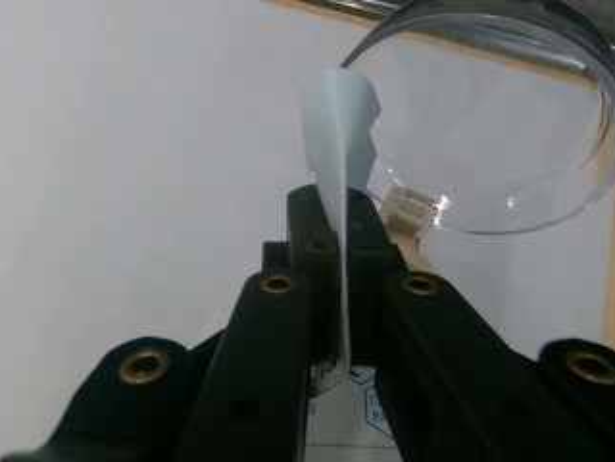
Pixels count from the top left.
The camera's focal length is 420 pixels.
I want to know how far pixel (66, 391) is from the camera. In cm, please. 23.3 cm
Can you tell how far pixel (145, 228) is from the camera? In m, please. 0.264 m
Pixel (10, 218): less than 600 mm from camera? yes
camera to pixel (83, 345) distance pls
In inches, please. 9.5 in
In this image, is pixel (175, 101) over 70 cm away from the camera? no
